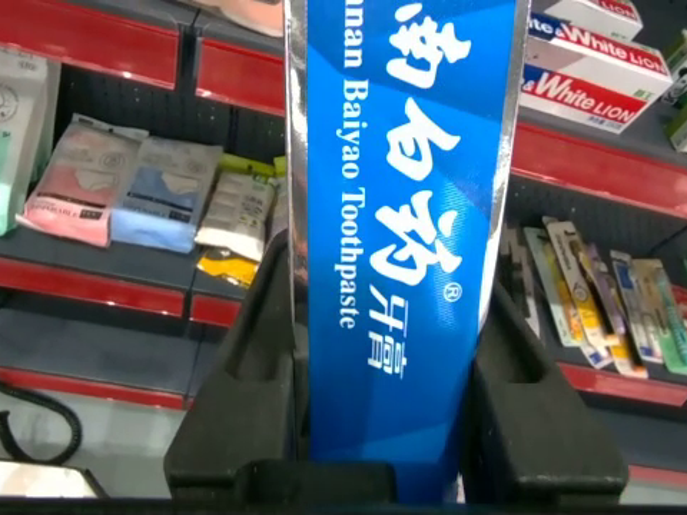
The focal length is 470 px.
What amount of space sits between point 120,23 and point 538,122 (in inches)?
12.41

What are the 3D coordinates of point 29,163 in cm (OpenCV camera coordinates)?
(-44.6, -13.2, 64.3)

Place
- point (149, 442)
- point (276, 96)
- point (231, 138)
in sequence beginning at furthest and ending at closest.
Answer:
1. point (149, 442)
2. point (231, 138)
3. point (276, 96)

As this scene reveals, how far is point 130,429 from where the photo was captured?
100.5cm

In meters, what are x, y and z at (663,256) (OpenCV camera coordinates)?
(0.650, -0.001, 0.980)

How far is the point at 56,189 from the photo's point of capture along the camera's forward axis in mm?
659

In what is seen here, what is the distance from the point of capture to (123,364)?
3.158 feet

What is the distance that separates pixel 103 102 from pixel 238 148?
225 millimetres

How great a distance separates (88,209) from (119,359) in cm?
43.4

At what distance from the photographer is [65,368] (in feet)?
3.046

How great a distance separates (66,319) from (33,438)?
0.251 m

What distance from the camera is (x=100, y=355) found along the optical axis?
3.144ft

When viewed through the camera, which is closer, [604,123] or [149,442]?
[604,123]

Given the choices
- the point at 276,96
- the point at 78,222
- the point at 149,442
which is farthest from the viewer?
the point at 149,442

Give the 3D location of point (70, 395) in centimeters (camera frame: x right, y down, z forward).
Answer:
(-59.3, 30.0, 98.8)

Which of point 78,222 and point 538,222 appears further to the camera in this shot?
point 538,222

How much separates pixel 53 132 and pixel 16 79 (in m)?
0.105

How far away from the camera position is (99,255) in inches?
26.14

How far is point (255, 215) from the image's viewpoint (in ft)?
2.387

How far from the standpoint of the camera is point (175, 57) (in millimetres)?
329

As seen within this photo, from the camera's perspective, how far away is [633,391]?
0.820 metres

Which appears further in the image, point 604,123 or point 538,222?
point 538,222

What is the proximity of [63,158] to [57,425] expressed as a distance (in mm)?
608
